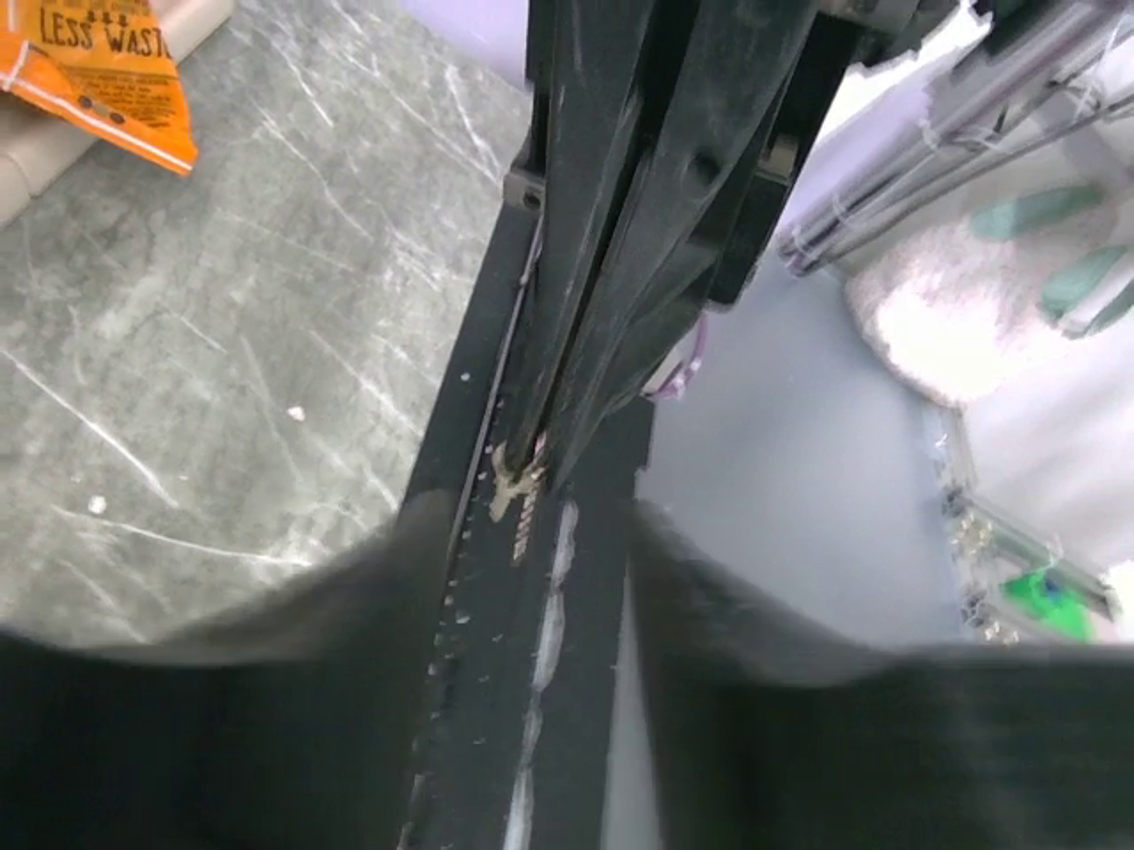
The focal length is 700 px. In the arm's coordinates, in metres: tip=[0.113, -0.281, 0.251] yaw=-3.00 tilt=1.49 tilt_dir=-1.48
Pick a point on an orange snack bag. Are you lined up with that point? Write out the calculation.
Orange snack bag: pixel (89, 61)
Going straight down, the gripper lands at: (296, 712)
Offset right in the image: about -0.180 m
Offset up in the image: about 0.279 m
Image right, in the arm's axes = (cos(yaw), sin(yaw)) = (cos(-3.00), sin(-3.00)) = (-0.990, -0.141)
Image up, in the arm's axes = (-sin(yaw), cos(yaw)) = (0.141, -0.990)
Move = offset right * image right + offset up * image up = -0.180 * (-0.990, -0.141) + 0.279 * (0.141, -0.990) = (0.218, -0.251) m
Target = tip + move = (0.113, -0.281) + (0.218, -0.251) = (0.331, -0.532) m
Distance to move = sqrt(0.218^2 + (-0.251)^2) = 0.332 m
Lined up (within 0.02 m)? 0.332 >= 0.02, so no
